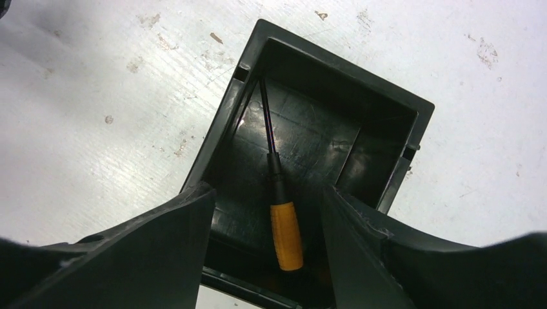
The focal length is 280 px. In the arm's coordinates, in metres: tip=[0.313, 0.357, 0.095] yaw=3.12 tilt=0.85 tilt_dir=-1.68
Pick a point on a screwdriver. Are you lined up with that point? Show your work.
Screwdriver: pixel (288, 241)
Spot straight below the gripper: (257, 173)
Offset right in the image ~ 0.022 m
Offset up in the image ~ -0.052 m
Image right, in the arm's axes = (cos(yaw), sin(yaw)) = (cos(3.12), sin(3.12)) = (-1.000, 0.022)
Image up, in the arm's axes = (-sin(yaw), cos(yaw)) = (-0.022, -1.000)
Move = offset right * image right + offset up * image up = 0.022 * (-1.000, 0.022) + (-0.052) * (-0.022, -1.000) = (-0.021, 0.052) m
Target = tip + move = (0.313, 0.357) + (-0.021, 0.052) = (0.292, 0.409) m
Distance to move = sqrt((-0.021)**2 + 0.052**2) = 0.056 m
Lined up (within 0.02 m)? 0.056 >= 0.02, so no
